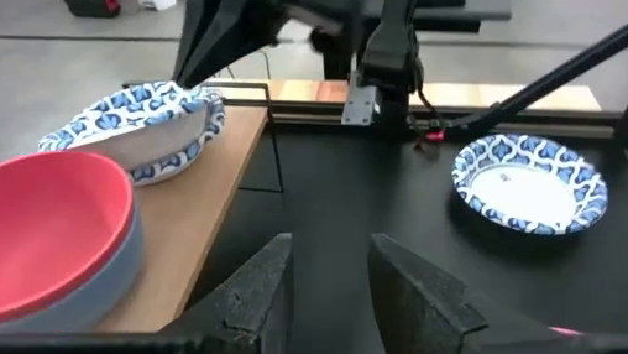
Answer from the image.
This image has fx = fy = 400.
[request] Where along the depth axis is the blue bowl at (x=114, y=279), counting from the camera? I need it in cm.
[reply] 26.9
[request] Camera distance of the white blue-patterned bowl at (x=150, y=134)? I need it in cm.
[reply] 35.1
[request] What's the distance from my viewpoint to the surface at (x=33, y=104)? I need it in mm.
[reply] 2579
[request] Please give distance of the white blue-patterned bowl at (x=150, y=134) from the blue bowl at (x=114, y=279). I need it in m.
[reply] 0.137
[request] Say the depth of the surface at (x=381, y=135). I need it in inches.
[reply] 27.5
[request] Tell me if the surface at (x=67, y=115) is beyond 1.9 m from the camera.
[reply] yes
